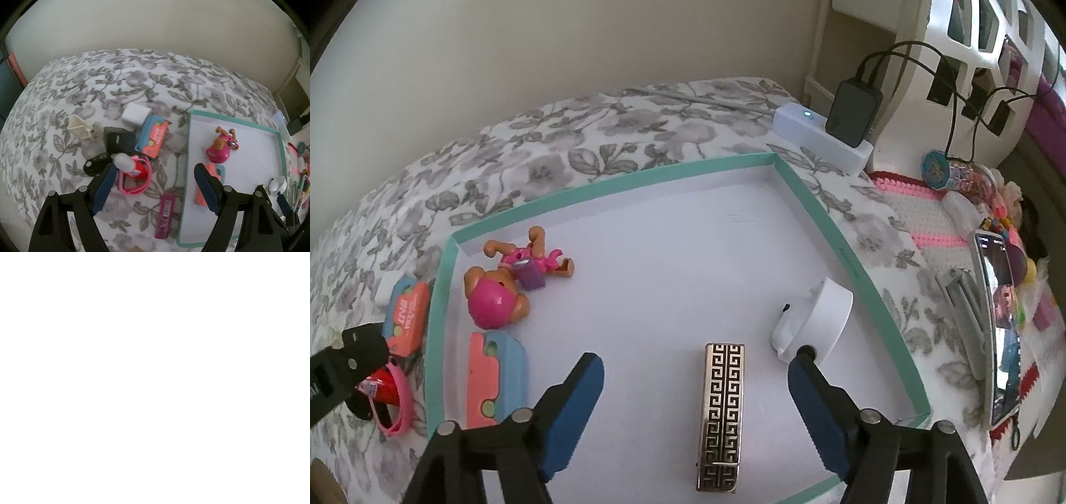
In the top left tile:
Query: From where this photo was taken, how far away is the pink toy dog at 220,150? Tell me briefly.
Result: Roughly 16.7 centimetres.
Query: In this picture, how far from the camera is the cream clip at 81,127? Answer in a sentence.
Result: It's roughly 17.3 centimetres from the lens.
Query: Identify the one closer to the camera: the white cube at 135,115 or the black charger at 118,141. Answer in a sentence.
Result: The black charger is in front.
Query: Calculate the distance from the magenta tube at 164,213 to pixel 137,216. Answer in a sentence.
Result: It's about 4.5 centimetres.
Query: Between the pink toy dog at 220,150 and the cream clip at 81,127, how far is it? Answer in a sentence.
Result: They're about 23.0 centimetres apart.
